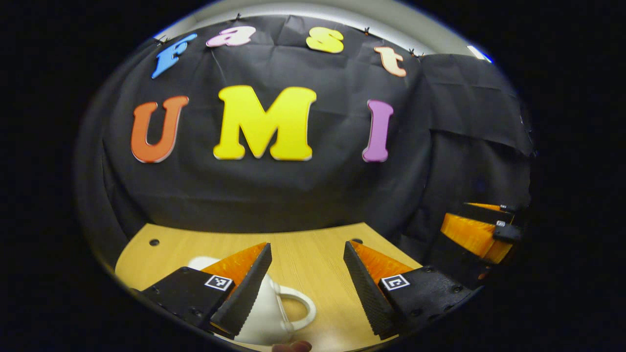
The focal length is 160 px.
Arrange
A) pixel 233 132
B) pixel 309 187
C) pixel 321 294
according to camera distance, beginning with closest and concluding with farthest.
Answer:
pixel 321 294 → pixel 233 132 → pixel 309 187

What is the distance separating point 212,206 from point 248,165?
0.730 feet

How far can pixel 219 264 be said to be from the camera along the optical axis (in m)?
0.080

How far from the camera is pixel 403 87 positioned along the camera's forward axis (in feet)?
1.747

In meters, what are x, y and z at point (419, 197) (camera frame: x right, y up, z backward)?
(0.643, -0.134, -0.766)

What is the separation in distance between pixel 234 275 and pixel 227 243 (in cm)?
51.3

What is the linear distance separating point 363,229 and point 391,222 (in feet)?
0.712

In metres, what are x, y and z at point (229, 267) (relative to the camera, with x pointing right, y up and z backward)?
(-0.058, -0.071, -0.080)

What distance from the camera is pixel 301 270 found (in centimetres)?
40.7

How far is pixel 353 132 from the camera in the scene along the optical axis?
1.781ft

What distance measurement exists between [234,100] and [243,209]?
0.423m

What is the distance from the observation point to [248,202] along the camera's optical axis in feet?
1.677

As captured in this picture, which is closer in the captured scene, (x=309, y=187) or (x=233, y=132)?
(x=233, y=132)

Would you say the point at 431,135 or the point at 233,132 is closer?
the point at 233,132

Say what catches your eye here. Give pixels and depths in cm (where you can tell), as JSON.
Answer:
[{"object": "white suitcase", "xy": [264, 318]}, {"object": "wooden table", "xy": [313, 244], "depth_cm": 55.2}]

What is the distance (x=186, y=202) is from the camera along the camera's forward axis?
42.5 cm

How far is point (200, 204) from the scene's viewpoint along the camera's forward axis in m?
0.448

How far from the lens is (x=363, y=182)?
2.078ft
